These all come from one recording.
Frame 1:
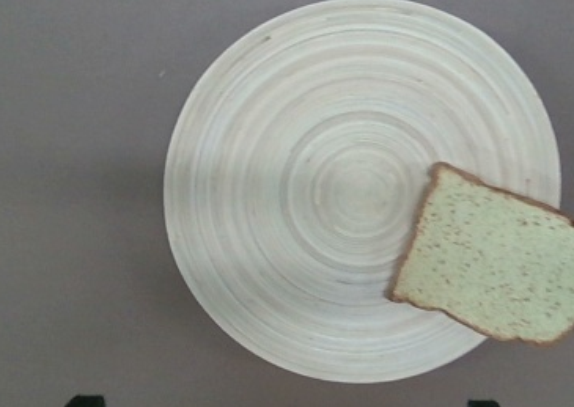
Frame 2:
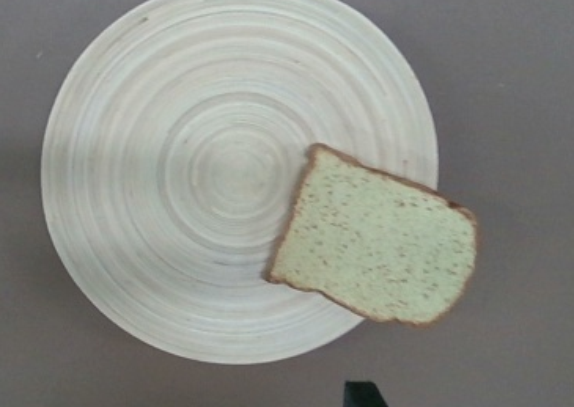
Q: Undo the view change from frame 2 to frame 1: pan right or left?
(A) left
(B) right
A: (B) right
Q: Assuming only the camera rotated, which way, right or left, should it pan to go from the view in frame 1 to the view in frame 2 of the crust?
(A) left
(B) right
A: (B) right
